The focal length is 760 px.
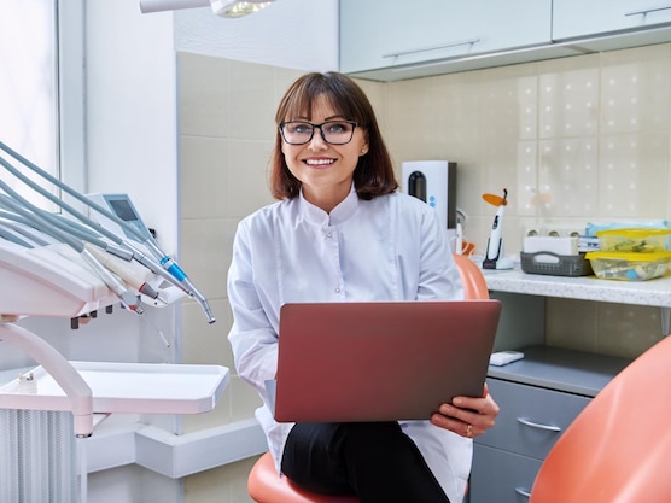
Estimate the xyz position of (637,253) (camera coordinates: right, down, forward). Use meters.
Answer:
(0.84, 0.01, 2.10)

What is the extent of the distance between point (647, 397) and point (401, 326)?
0.39 m

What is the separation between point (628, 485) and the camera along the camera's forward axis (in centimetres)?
107

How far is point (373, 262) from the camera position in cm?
167

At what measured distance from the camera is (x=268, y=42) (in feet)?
8.33

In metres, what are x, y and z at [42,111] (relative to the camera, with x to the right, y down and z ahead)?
(-0.96, -0.46, 2.47)

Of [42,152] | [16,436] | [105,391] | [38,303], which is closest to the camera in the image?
[38,303]

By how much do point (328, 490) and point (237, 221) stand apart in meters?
1.20

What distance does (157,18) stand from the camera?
231 centimetres

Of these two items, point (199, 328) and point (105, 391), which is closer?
point (105, 391)

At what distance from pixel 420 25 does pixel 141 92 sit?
942 millimetres

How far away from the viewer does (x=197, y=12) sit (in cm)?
231

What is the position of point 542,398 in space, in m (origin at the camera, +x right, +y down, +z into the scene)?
(0.55, 0.39, 2.03)

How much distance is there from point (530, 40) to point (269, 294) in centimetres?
120

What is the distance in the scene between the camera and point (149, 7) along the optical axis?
3.92ft

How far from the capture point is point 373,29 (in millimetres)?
2676

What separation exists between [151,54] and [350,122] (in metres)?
0.99

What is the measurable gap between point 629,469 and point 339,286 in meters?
0.74

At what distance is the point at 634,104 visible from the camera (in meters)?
2.32

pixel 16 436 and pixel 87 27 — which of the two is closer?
pixel 16 436

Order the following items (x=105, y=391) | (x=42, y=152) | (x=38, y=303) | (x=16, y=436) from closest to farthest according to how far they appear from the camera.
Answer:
(x=38, y=303), (x=105, y=391), (x=16, y=436), (x=42, y=152)

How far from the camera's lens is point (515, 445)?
2.08 m

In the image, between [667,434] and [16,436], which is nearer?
[667,434]
